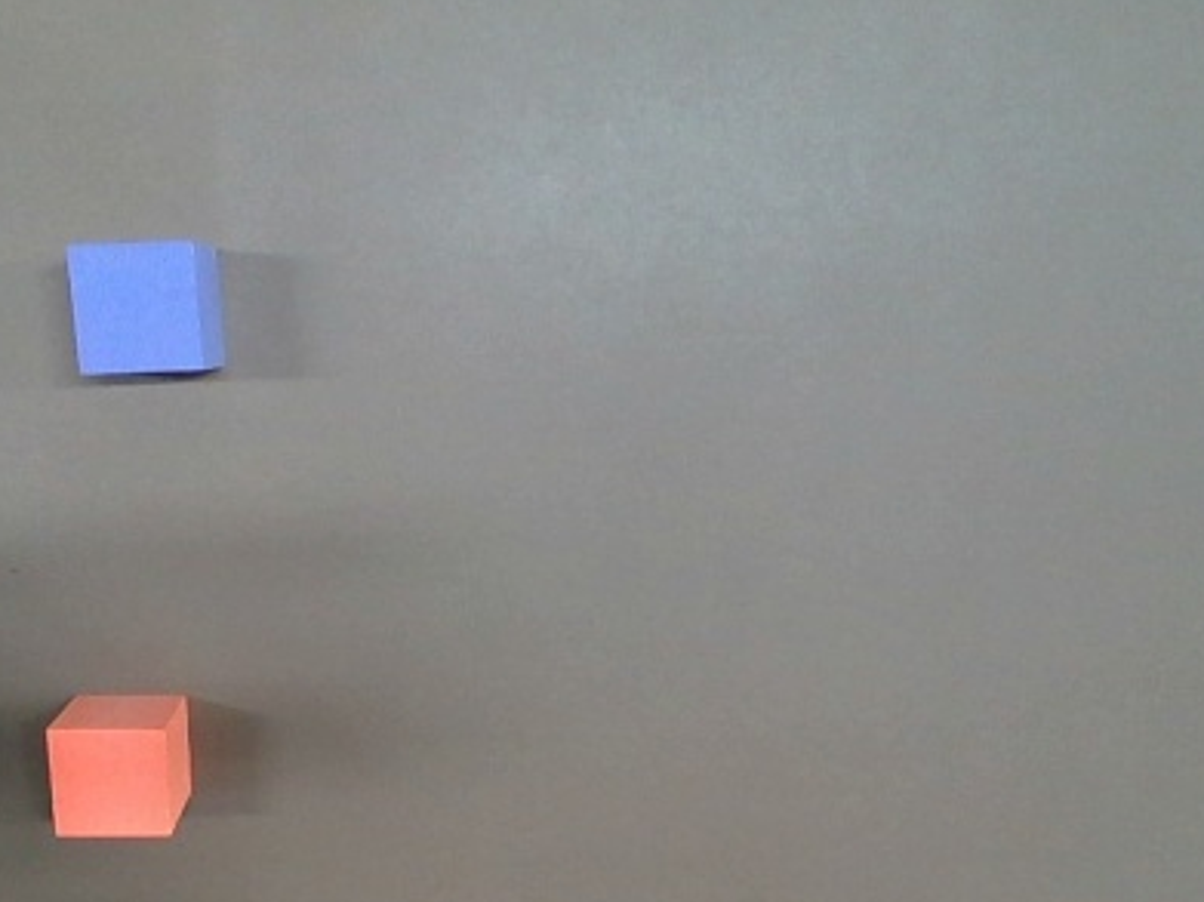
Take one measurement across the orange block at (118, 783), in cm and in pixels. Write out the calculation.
Physical span ~ 7.6 cm
Edges: (118, 697), (118, 835)
Span in pixels = 835 - 697 = 138 px
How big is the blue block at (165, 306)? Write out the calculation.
Physical span ~ 6.8 cm
Edges: (74, 311), (218, 304)
Span in pixels = sqrt((218 - 74)**2 + (311 - 304)**2) = 144 px
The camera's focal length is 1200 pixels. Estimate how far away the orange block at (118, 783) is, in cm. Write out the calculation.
Depth = focal length * physical span / span in pixels = 1200 * 7.6 / 138 = 66.1 cm
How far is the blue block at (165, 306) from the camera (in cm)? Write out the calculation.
Depth = focal length * physical span / span in pixels = 1200 * 6.8 / 144 = 56.7 cm
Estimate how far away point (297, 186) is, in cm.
60.3
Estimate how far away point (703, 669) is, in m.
0.67
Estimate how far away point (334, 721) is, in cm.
67.8
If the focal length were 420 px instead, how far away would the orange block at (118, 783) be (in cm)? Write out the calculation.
Depth = focal length * physical span / span in pixels = 420 * 7.6 / 138 = 23.1 cm
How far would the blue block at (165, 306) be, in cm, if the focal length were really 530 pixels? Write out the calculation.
Depth = focal length * physical span / span in pixels = 530 * 6.8 / 144 = 25.0 cm
